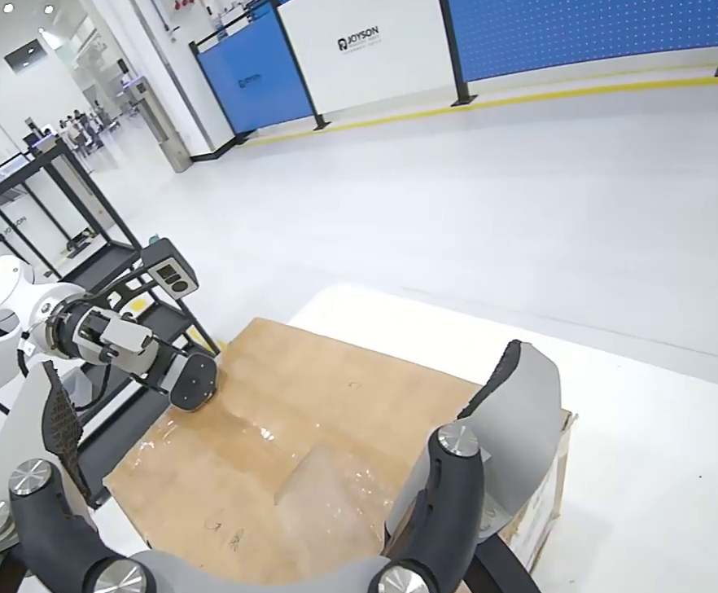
The straight-line distance between the box near (x=267, y=388) and the spot at pixel (x=542, y=108) is 9.1 feet.
The straight-line distance between the spot at pixel (x=639, y=369) and the spot at pixel (x=621, y=219) is 4.7 feet.
The straight-line distance between the spot at pixel (x=277, y=441) and the spot at pixel (x=431, y=151) is 8.6 feet.
The straight-line distance between the spot at pixel (x=361, y=54) and the spot at pixel (x=670, y=94) is 6.8 feet.
The picture puts the box near (x=267, y=388) at a depth of 1.2 feet.
Comparing how far the spot at pixel (x=542, y=108) and the spot at pixel (x=361, y=54) are from the camera, the nearer is the spot at pixel (x=542, y=108).
In camera coordinates, the spot at pixel (x=670, y=94) has a depth of 7.2 feet.
